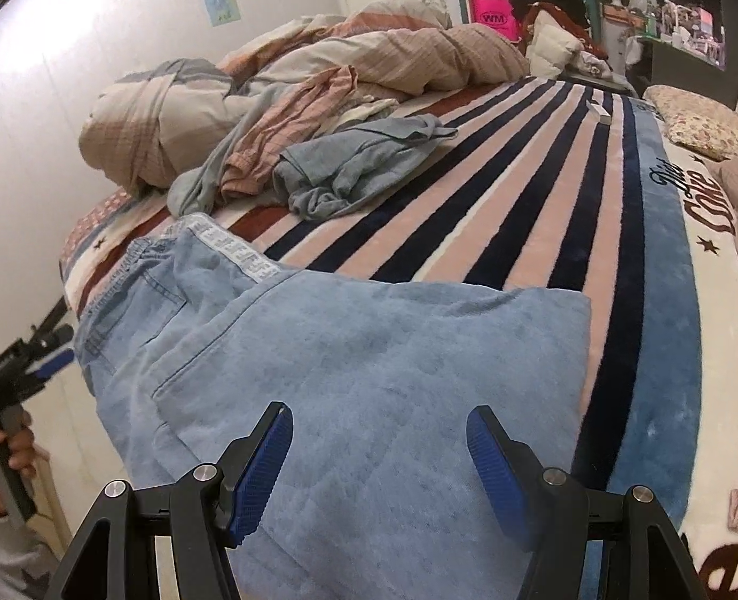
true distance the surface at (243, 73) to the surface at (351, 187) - 22.0 in
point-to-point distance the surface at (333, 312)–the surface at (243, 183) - 12.1 in
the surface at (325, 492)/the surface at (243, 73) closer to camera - the surface at (325, 492)
